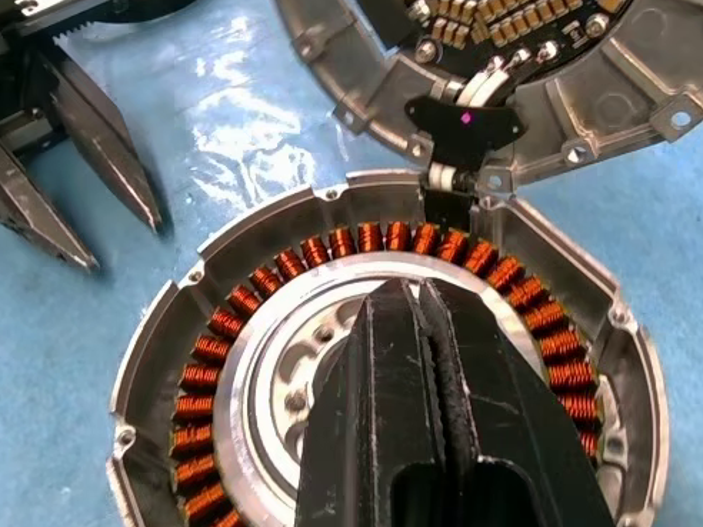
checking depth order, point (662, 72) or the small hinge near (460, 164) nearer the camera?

point (662, 72)

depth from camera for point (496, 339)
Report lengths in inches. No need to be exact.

It's 3in away.

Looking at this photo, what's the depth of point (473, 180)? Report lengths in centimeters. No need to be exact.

Somewhere near 11cm.

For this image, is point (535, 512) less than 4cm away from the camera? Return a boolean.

false

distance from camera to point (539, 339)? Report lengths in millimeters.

It's roughly 108mm from the lens.

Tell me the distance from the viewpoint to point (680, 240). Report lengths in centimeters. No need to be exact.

I'd say 14cm.

